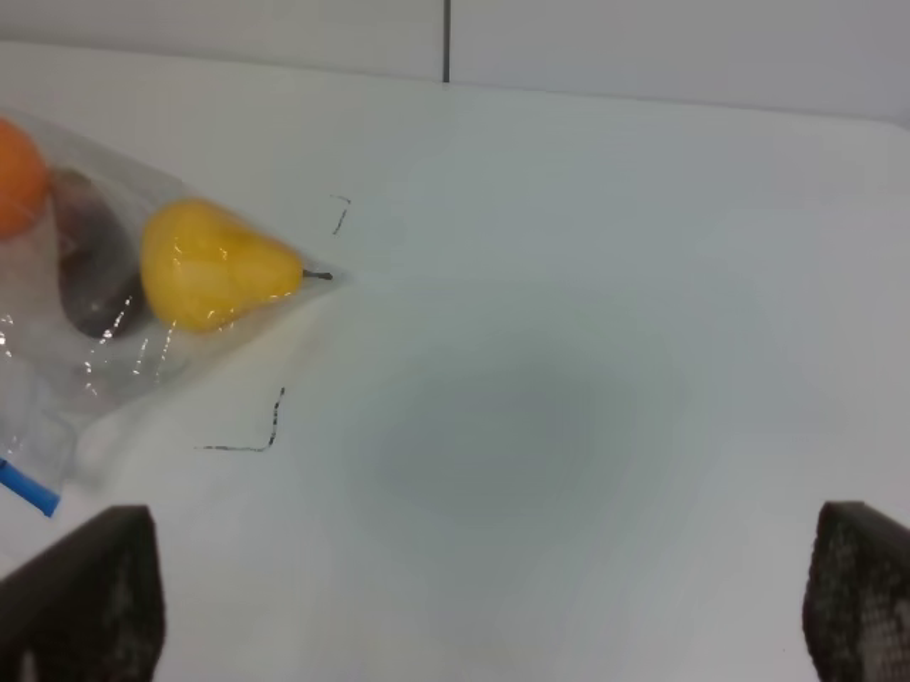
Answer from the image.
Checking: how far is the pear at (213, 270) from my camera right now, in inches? It's 18.7 in away.
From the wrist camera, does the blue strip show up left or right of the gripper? Left, that's it.
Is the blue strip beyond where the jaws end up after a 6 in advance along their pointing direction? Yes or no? Yes
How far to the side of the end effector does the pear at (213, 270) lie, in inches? Close to 5.3 in to the left.
